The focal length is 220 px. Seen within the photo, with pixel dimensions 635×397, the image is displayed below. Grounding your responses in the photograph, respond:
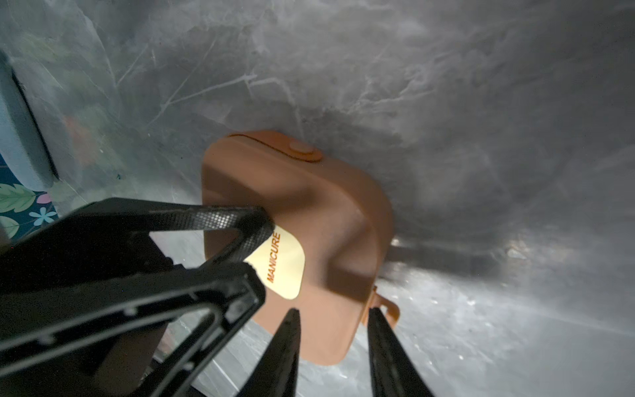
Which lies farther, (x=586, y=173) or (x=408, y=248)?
(x=408, y=248)

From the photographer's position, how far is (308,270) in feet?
0.341

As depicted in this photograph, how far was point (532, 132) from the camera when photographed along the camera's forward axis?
0.076 m

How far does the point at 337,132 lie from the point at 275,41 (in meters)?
0.052

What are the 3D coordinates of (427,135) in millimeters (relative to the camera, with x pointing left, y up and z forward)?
(-42, 23, 91)

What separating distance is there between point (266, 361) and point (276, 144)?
8.1 centimetres

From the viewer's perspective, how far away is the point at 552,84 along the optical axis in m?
0.070

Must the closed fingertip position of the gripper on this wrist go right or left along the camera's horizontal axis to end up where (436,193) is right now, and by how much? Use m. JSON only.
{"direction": "right", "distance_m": 0.048}

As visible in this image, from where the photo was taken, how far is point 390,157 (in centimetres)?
10.0

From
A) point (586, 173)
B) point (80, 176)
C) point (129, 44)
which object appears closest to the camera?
point (586, 173)

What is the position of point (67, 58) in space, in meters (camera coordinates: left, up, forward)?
(0.244, 0.121, 0.213)

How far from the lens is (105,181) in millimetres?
254

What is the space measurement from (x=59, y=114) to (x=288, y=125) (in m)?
0.333

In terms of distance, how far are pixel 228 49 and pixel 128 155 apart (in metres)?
0.165

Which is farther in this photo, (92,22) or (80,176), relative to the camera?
(80,176)

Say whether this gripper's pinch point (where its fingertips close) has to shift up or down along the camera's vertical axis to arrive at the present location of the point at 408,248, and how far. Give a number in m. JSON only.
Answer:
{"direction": "up", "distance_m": 0.027}

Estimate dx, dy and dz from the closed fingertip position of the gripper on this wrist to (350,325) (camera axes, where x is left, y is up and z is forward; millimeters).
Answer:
(-12, -5, 6)

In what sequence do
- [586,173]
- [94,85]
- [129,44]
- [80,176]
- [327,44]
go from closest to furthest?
[586,173] → [327,44] → [129,44] → [94,85] → [80,176]

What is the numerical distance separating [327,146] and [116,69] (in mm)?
195

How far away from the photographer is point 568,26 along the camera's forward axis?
2.57 inches

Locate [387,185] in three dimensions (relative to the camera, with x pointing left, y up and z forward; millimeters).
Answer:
(-30, 4, 104)

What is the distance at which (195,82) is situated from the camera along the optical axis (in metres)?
0.142

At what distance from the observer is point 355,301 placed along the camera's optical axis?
0.096 metres

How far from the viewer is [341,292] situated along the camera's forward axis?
9.9 cm

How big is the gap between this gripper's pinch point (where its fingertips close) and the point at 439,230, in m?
0.062

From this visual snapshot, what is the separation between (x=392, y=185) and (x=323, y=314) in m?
0.066

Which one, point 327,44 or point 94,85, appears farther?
point 94,85
